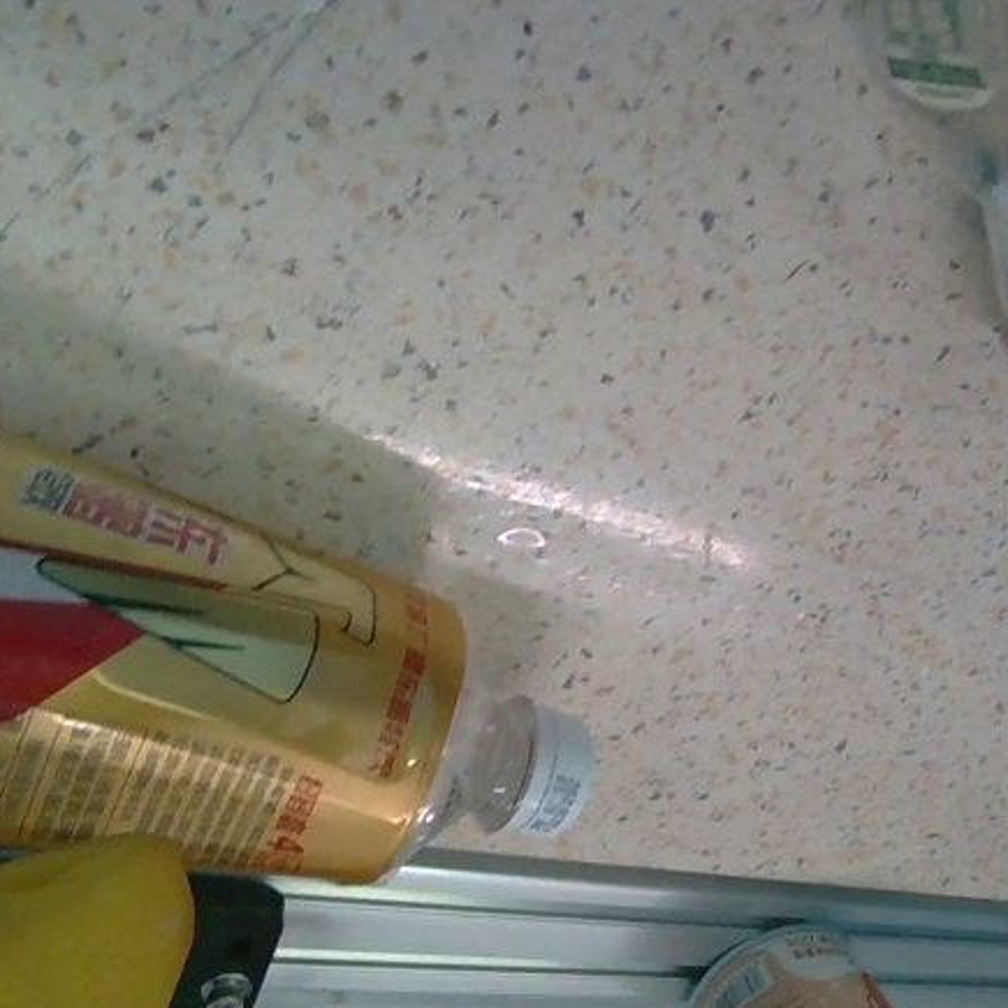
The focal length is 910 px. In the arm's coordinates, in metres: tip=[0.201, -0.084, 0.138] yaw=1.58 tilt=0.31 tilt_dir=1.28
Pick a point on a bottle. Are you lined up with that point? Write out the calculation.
Bottle: pixel (112, 659)
Spot straight below the gripper: (460, 409)
Offset right in the picture ≈ -0.065 m
Offset up in the picture ≈ -0.011 m
Picture right, in the arm's axes = (cos(yaw), sin(yaw)) = (cos(1.58), sin(1.58)) = (-0.009, 1.000)
Picture up, in the arm's axes = (-sin(yaw), cos(yaw)) = (-1.000, -0.009)
Move = offset right * picture right + offset up * picture up = -0.065 * (-0.009, 1.000) + (-0.011) * (-1.000, -0.009) = (0.012, -0.065) m
New position = tip + move = (0.201, -0.084) + (0.012, -0.065) = (0.213, -0.149) m
Length of the move = sqrt(0.012^2 + (-0.065)^2) = 0.066 m
Lined up (within 0.02 m)? 0.066 >= 0.02, so no
